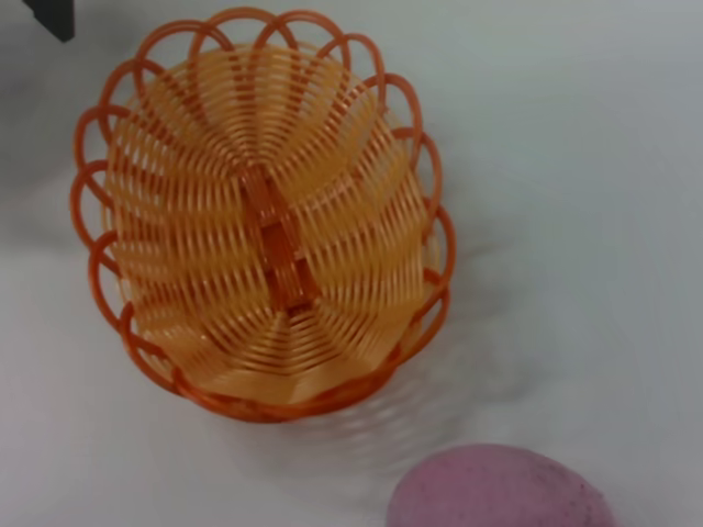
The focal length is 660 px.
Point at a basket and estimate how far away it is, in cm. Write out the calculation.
Pixel: (271, 249)
Edges: (90, 254), (441, 173)
Apparent span = sqrt((441 - 90)^2 + (254 - 173)^2) = 360 px
Physical span ≈ 12.7 cm
Distance from the camera = focal length * physical span / apparent span = 660 * 12.7 / 360 = 23.3 cm
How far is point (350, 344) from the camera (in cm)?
22.8
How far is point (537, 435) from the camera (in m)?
0.221
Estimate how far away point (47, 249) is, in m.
0.272
